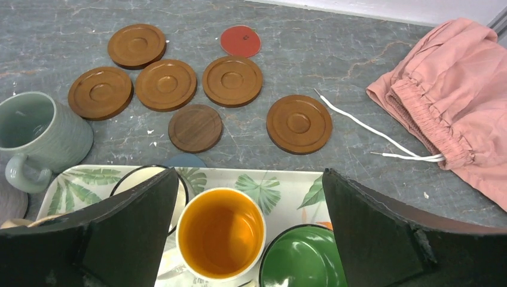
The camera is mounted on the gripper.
gap fingertips the large brown coaster at pixel <233, 74>:
35.9 cm
the amber ridged wooden round coaster at pixel <298, 122> horizontal side vs hand:
right
jaw tips to the amber ridged wooden round coaster at pixel <298, 122> forward along the tool axis:
22.4 cm
